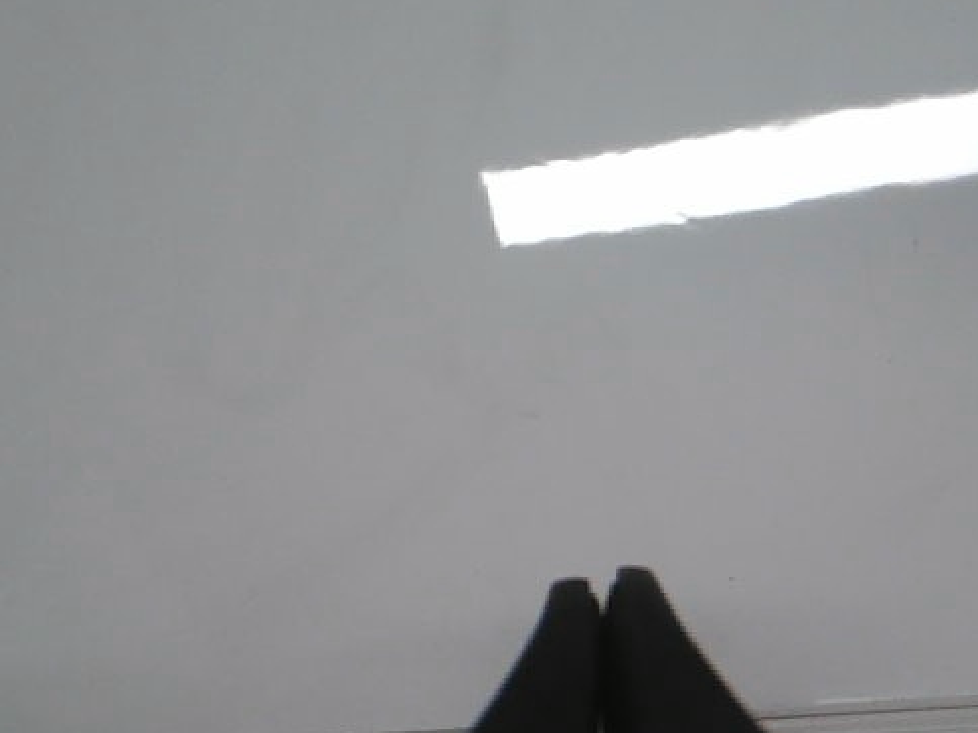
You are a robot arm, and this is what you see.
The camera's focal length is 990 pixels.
TCP to the bare board at pixel (258, 422) along tool axis = 18.2cm.
the bare board at pixel (258, 422) side relative to gripper (left/right) = Left.
